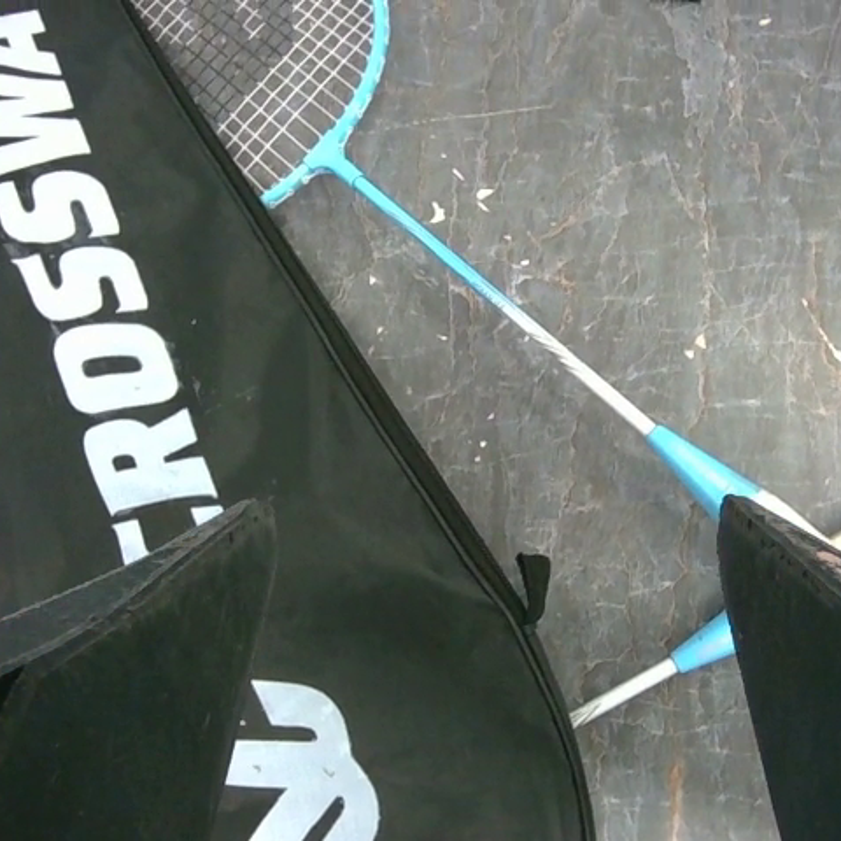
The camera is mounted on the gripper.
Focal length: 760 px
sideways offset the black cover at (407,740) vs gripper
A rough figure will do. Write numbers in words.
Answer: thirty-seven millimetres left
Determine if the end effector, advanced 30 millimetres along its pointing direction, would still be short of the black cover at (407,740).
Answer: no
